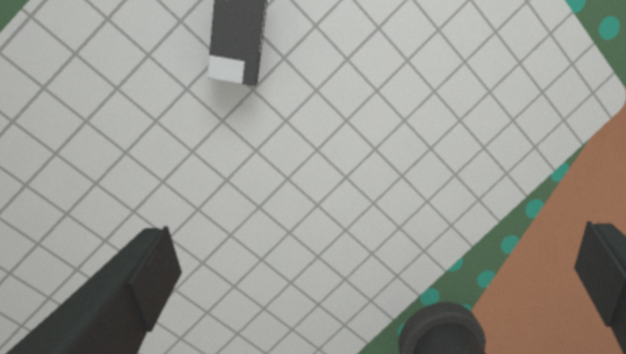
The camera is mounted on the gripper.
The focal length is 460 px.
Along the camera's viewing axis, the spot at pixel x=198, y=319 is 452 mm out.
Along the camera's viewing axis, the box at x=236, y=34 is 351 mm out.
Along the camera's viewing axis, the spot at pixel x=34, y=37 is 375 mm out.
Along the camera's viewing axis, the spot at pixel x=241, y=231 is 428 mm out.
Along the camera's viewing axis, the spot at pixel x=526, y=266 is 1490 mm out.
